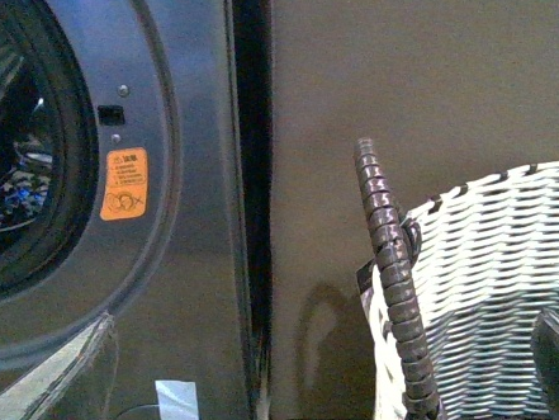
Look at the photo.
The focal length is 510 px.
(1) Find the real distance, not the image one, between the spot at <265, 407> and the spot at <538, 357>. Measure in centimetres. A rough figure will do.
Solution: 51
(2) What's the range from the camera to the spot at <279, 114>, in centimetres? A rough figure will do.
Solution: 38
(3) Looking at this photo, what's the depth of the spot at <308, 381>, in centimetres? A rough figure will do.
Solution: 53
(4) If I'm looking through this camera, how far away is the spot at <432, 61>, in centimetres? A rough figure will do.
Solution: 35
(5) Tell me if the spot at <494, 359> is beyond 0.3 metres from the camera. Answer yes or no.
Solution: yes
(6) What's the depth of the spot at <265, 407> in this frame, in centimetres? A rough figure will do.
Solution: 57
